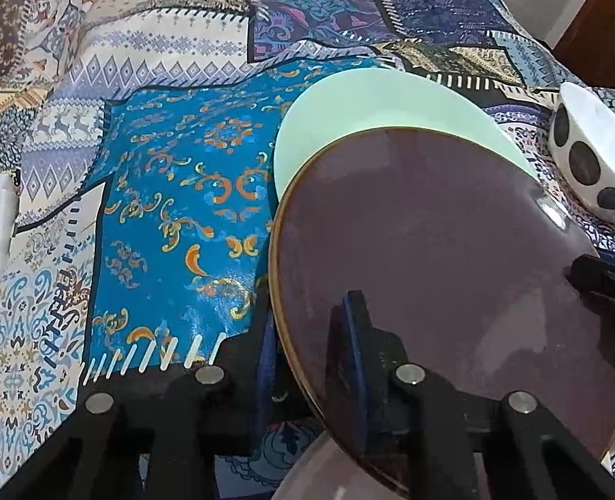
Operator: What is the depth value of pixel [246, 62]?
(A) 19.7 cm
(B) 33.1 cm
Robot: (B) 33.1 cm
Operator: In this image, which is closer: pixel [43, 436] or pixel [241, 401]?
(A) pixel [43, 436]
(B) pixel [241, 401]
Robot: (B) pixel [241, 401]
Operator: Camera distance of pixel [77, 3]?
(A) 19.0 cm
(B) 82.8 cm
(C) 39.7 cm
Robot: (C) 39.7 cm
Operator: What is the distance between pixel [306, 32] and pixel [528, 204], measured point to point?
(A) 17.5 cm
(B) 30.4 cm
Robot: (B) 30.4 cm
Operator: Give the depth of pixel [57, 17] relative to the camera.
(A) 19.9 cm
(B) 167.1 cm
(C) 40.4 cm
(D) 82.2 cm
Robot: (C) 40.4 cm
Operator: In terms of depth, which comes first from the camera: pixel [306, 32] or pixel [528, 204]?
(A) pixel [306, 32]
(B) pixel [528, 204]
Robot: (B) pixel [528, 204]
Operator: Could you work out the distance between pixel [43, 436] and pixel [77, 3]?
(A) 25.1 cm
(B) 59.1 cm
(C) 16.3 cm
(D) 38.5 cm
Robot: (B) 59.1 cm
